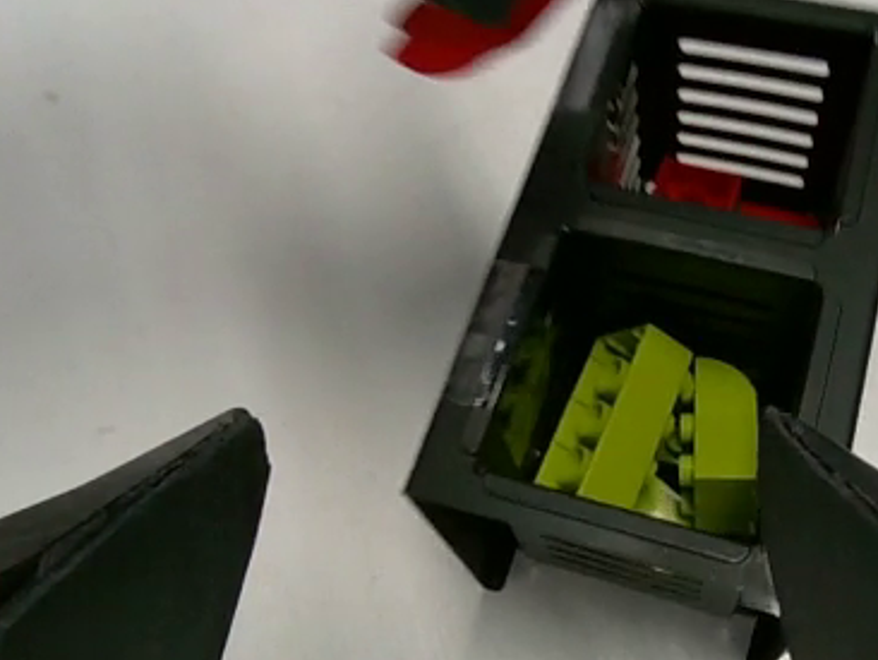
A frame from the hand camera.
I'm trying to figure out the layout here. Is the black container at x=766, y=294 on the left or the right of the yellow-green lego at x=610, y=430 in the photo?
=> right
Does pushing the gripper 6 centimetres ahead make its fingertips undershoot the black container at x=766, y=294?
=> yes
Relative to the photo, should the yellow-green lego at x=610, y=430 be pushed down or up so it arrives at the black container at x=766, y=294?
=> up
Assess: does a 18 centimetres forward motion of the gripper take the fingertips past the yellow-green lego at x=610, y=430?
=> yes
